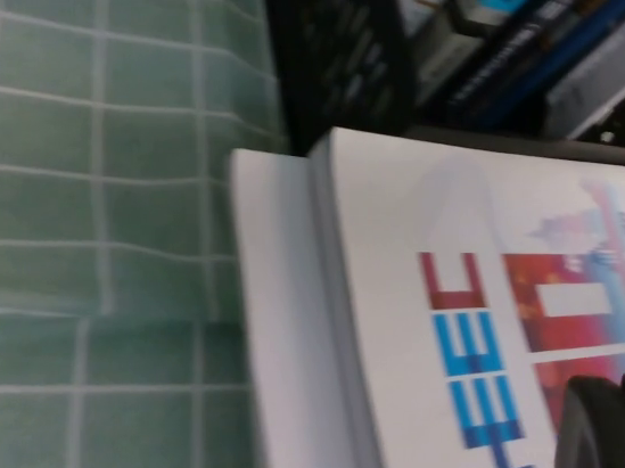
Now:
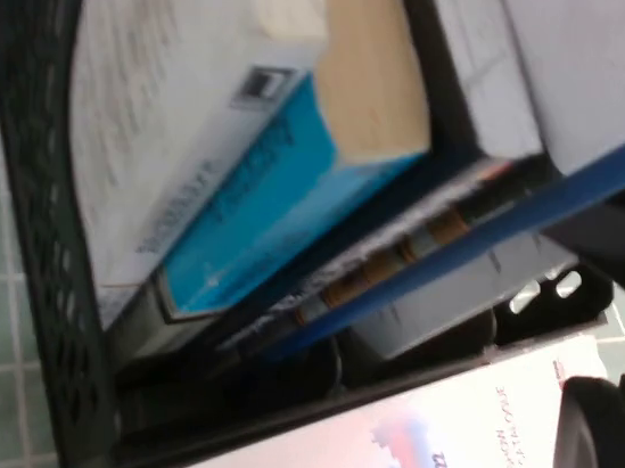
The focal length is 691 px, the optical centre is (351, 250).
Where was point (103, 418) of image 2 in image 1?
[406, 99]
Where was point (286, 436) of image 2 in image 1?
[521, 157]
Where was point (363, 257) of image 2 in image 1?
out of view
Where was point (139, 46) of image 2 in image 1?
out of view
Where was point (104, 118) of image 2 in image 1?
out of view
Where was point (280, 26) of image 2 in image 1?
out of view
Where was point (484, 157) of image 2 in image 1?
out of view
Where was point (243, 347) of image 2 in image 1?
[482, 99]
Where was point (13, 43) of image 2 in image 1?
out of view
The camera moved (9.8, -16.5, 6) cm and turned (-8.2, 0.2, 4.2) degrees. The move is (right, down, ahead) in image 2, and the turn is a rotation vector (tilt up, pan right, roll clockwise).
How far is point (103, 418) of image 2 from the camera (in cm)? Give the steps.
Same point in image 1: (406, 99)
Lens distortion: small
With the camera's turn undone = (406, 99) rotated by (8.2, -0.2, -4.2) degrees = (390, -12)
Disparity in y = -12 − 418 = -430 px
Pixels from centre = -12 − 250 = -262 px
Depth = (focal length × move down − pixels from centre × move ahead) / disparity = (691 × (-16.5) − (-262) × 6) / (-430) = (-11401.5 − (-1572)) / (-430) = -9829.5 / (-430) = 22.9 cm
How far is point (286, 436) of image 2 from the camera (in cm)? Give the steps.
Same point in image 1: (521, 157)
Lens distortion: small
With the camera's turn undone = (521, 157) rotated by (8.2, -0.2, -4.2) degrees = (513, 41)
Disparity in y = 41 − 436 = -395 px
Pixels from centre = 41 − 250 = -209 px
Depth = (focal length × move down − pixels from centre × move ahead) / disparity = (691 × (-16.5) − (-209) × 6) / (-395) = (-11401.5 − (-1254)) / (-395) = -10147.5 / (-395) = 25.7 cm
